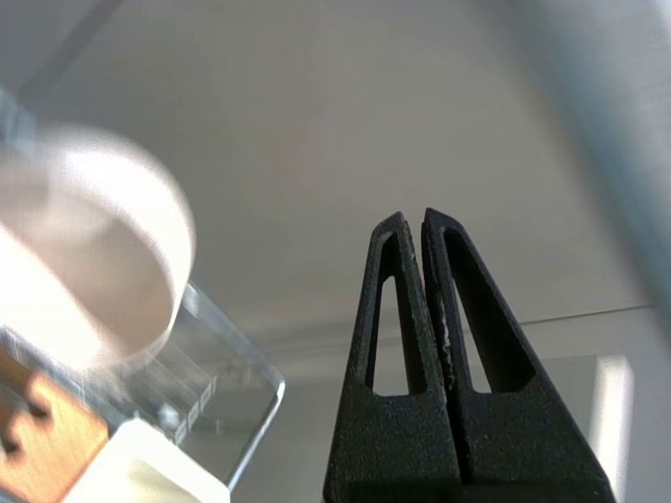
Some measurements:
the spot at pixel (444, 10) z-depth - 10 in.
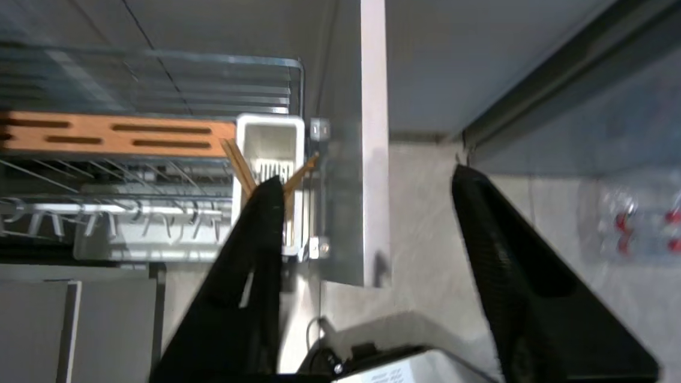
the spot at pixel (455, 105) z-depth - 31 in.
